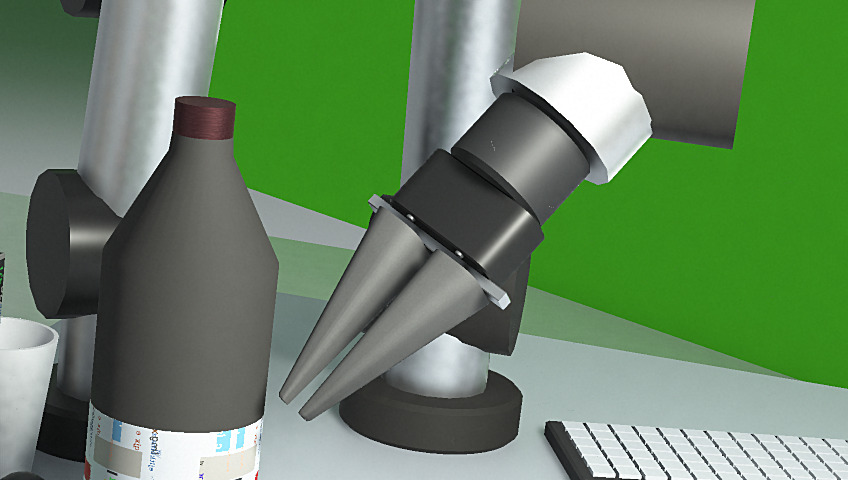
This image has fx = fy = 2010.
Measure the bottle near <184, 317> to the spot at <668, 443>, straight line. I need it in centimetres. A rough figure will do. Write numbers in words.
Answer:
Sixty-three centimetres
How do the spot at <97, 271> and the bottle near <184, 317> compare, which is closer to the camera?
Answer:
The bottle near <184, 317>
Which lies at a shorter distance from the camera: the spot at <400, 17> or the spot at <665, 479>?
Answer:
The spot at <665, 479>
